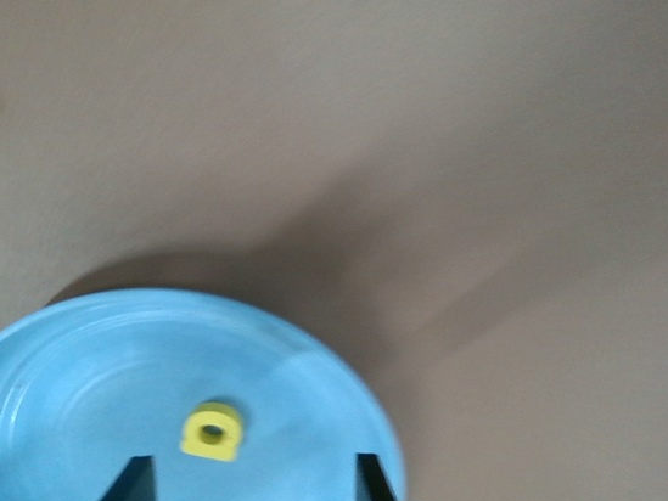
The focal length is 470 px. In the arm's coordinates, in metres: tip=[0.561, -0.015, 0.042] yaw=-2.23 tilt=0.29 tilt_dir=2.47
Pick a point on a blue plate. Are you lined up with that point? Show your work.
Blue plate: pixel (91, 383)
Going straight down, the gripper lands at: (262, 400)
Gap right in the image ≈ -0.074 m
Gap up in the image ≈ 0.010 m
Image right, in the arm's axes = (cos(yaw), sin(yaw)) = (cos(-2.23), sin(-2.23)) = (-0.612, -0.790)
Image up, in the arm's axes = (-sin(yaw), cos(yaw)) = (0.790, -0.612)
Move = gap right · image right + gap up · image up = -0.074 · (-0.612, -0.790) + 0.010 · (0.790, -0.612) = (0.053, 0.052) m
Goal = tip + move = (0.561, -0.015) + (0.053, 0.052) = (0.614, 0.037) m
Distance to move = √(0.053² + 0.052²) = 0.074 m
Lined up (within 0.02 m)? 0.074 ≥ 0.02, so no
